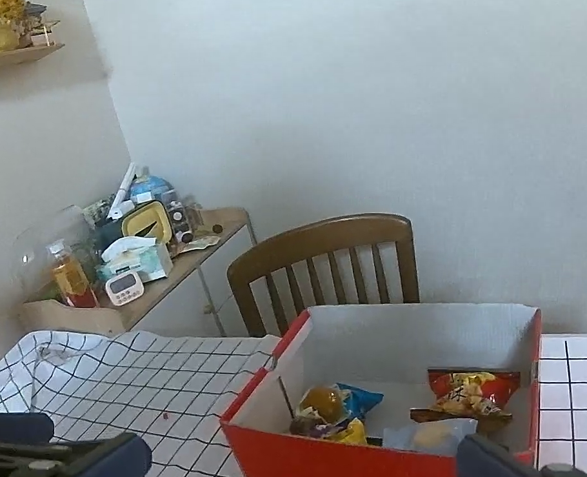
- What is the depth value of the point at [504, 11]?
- ~38.6 in
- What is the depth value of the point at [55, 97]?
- ~47.2 in
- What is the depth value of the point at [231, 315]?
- ~49.2 in
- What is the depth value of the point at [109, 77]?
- ~54.9 in
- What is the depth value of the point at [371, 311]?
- ~21.6 in
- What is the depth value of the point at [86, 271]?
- ~41.6 in
